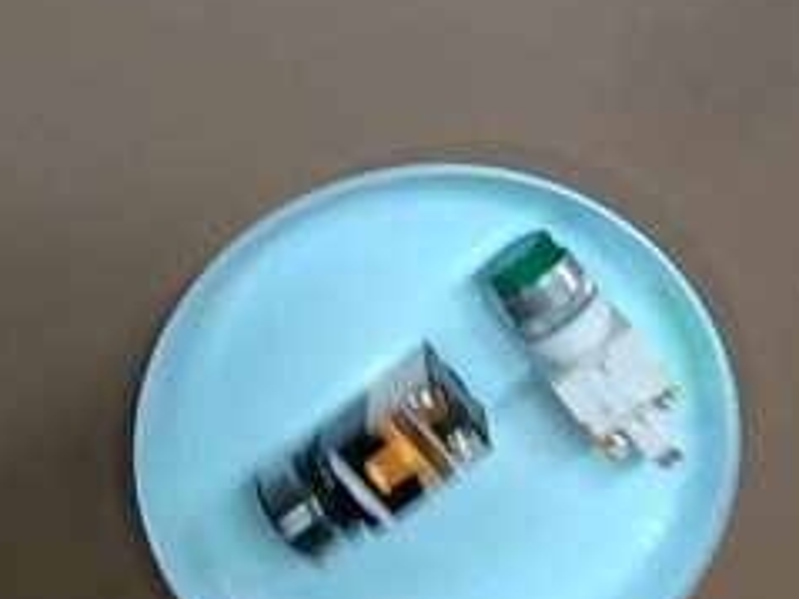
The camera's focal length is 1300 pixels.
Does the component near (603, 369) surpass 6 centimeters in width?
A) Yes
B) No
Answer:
B) No
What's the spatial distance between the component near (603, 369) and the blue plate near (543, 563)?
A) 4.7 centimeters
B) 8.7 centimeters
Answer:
B) 8.7 centimeters
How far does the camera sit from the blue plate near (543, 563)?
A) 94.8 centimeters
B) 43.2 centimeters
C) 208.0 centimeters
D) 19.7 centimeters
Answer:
B) 43.2 centimeters
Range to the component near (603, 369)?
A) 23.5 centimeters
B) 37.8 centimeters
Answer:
B) 37.8 centimeters
